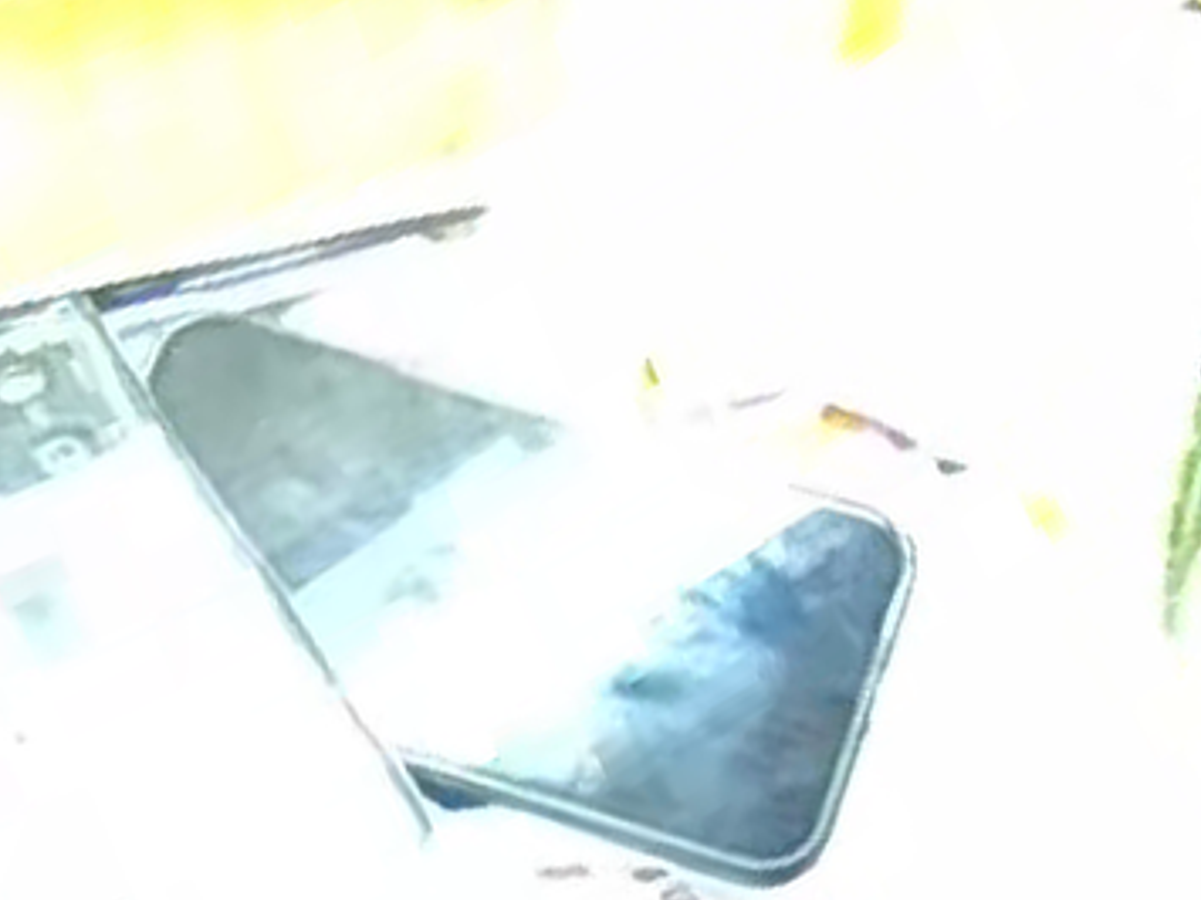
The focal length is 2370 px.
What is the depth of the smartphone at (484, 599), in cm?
42.5
